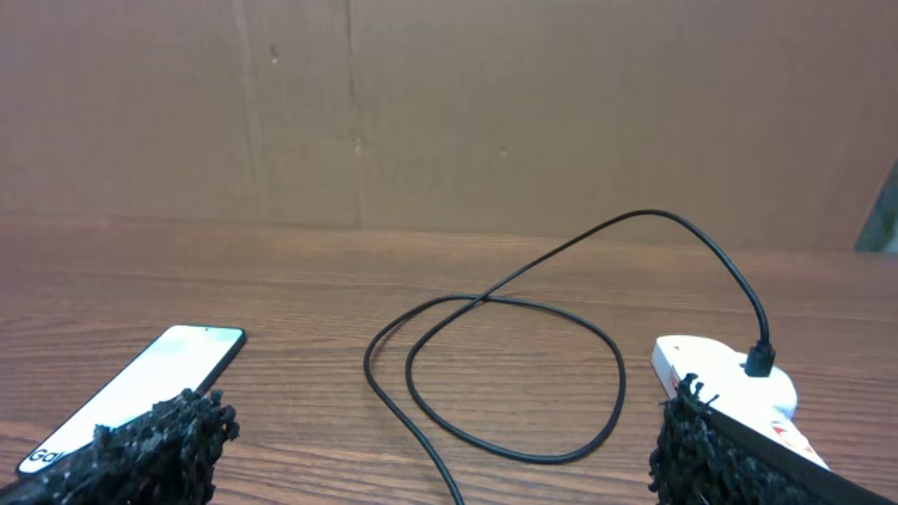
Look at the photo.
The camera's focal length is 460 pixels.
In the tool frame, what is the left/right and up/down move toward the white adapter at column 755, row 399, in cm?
19.2 cm right, 12.9 cm down
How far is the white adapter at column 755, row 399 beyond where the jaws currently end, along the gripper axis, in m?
0.146 m
